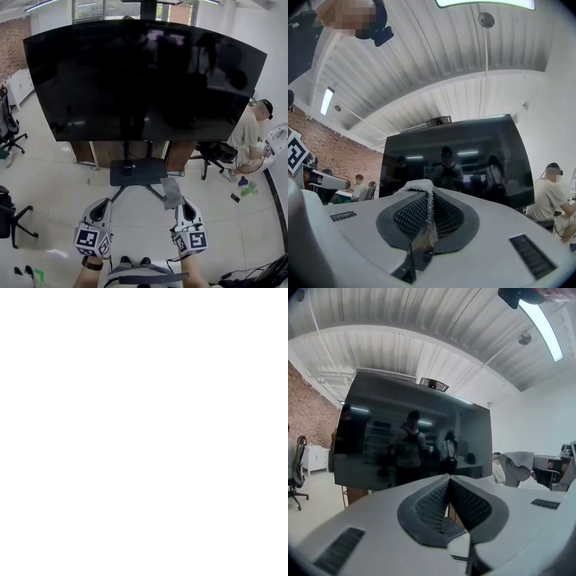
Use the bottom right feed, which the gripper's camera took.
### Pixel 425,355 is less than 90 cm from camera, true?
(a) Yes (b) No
b

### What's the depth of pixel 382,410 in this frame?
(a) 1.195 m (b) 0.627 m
b

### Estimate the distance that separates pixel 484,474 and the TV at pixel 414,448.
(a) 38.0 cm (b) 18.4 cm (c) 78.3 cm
c

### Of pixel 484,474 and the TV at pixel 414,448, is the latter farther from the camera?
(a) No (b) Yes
a

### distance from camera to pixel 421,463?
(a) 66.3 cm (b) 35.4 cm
a

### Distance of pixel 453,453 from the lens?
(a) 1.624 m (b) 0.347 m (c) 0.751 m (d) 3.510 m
c

